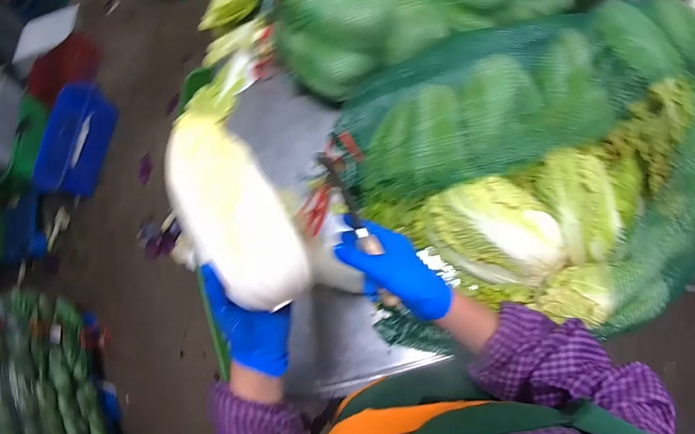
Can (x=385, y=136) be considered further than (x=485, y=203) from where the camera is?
Yes

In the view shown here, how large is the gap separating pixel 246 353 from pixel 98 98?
2.023 m

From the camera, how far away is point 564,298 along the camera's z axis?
0.404 m

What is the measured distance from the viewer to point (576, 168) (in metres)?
0.454

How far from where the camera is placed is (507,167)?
48.5cm

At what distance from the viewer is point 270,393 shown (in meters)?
0.377

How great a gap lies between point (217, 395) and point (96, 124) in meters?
1.876

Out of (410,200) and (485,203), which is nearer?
(485,203)

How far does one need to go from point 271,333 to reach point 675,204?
19.47 inches

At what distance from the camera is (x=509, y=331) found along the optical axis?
331 millimetres

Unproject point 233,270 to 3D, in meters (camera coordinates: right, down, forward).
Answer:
(-0.104, 0.048, 0.325)

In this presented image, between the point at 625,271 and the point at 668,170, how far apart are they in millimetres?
168

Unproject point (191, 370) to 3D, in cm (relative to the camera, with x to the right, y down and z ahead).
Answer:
(-72.5, 67.9, 148.5)

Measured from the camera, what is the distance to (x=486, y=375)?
33.6 centimetres

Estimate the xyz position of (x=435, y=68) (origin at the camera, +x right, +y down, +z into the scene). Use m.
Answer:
(0.125, -0.220, 0.515)

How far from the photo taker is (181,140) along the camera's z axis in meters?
0.330

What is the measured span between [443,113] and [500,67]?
115 millimetres

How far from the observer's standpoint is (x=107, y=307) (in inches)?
68.53

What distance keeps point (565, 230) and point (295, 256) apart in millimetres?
371

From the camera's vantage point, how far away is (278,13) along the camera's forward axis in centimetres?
61.1
